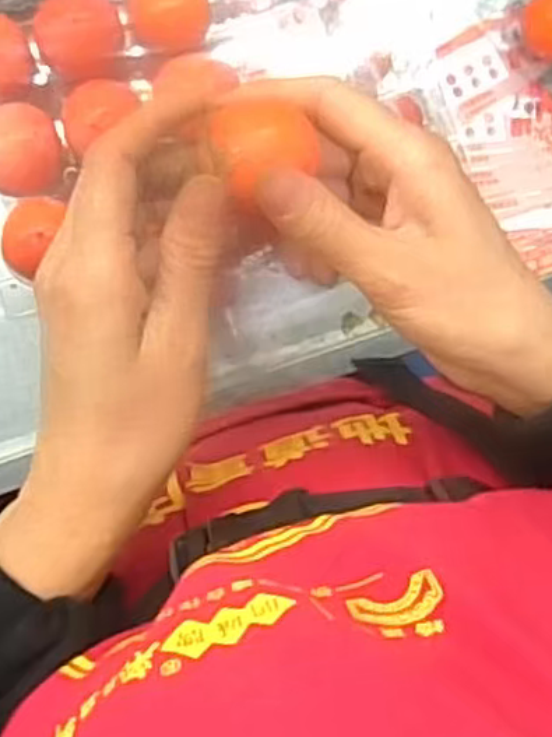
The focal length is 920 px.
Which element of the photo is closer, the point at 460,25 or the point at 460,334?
the point at 460,334

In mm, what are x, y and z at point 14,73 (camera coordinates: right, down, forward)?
(-121, -137, 423)

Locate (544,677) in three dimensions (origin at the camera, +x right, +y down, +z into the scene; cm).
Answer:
(6.2, 7.1, 21.8)

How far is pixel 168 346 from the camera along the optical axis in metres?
0.319

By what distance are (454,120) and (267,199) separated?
30.7 cm

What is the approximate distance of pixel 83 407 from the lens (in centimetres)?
31.7

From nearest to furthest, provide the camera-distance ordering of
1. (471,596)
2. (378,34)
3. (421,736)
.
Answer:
(421,736)
(471,596)
(378,34)

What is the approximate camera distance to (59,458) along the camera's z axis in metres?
0.324

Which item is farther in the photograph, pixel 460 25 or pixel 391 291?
pixel 460 25

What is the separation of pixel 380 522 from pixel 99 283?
0.121 metres

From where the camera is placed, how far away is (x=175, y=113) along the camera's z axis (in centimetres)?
33.2

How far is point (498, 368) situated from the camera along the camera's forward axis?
33.2cm

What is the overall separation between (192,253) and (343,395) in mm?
195

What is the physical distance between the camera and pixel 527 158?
587 mm

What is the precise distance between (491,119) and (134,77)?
25.6 cm

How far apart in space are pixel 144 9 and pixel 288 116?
5.50 inches

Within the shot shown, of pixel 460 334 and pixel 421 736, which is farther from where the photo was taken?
pixel 460 334

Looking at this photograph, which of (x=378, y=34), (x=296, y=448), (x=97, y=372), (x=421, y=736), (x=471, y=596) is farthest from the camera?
(x=378, y=34)

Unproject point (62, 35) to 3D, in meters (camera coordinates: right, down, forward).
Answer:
(-0.099, -0.155, 0.422)

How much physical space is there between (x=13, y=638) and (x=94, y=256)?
0.128m

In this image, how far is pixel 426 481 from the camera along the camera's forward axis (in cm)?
38.6

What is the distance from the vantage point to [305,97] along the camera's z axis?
1.104 feet

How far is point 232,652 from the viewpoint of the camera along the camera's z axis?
23.9cm
